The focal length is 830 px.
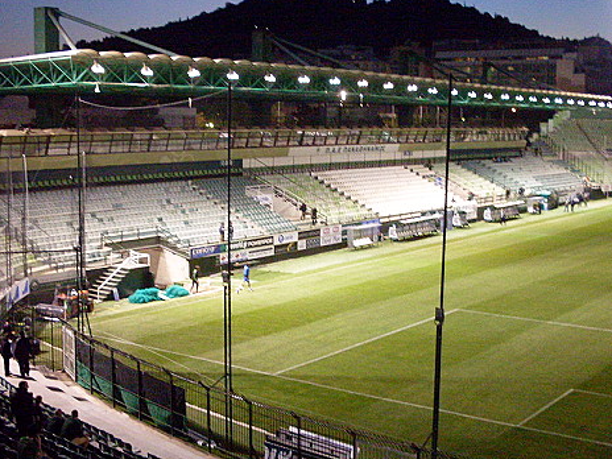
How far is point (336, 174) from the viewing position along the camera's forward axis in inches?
2394

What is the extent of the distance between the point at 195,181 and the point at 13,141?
1345 centimetres

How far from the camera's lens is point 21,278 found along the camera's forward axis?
30834 mm

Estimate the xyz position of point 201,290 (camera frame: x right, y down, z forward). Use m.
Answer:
(-4.65, 2.72, 36.75)

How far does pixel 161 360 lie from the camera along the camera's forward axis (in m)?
25.2

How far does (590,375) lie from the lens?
23.3 metres

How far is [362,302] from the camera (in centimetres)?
3359

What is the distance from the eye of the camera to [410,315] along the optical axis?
31.2 metres

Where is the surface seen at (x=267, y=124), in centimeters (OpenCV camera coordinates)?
(-297, -801, 6339)

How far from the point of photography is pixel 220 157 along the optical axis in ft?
167

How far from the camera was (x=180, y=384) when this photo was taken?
22.6 m

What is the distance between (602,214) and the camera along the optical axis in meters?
67.3

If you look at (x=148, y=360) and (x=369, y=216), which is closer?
(x=148, y=360)

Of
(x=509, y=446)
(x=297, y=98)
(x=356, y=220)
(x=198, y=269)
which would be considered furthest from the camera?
(x=297, y=98)

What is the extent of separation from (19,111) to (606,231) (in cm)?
4032

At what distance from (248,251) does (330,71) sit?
17.8 metres

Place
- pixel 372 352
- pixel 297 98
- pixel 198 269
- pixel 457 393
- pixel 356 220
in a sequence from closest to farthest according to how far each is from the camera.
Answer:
pixel 457 393 → pixel 372 352 → pixel 198 269 → pixel 356 220 → pixel 297 98

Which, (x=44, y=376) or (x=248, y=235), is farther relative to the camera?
(x=248, y=235)

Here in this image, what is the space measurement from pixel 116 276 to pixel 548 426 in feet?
72.4

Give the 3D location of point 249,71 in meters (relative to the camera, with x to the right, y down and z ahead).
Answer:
(-3.36, -9.46, 49.81)

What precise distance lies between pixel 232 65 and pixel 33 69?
11054 mm

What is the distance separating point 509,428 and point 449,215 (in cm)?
3829
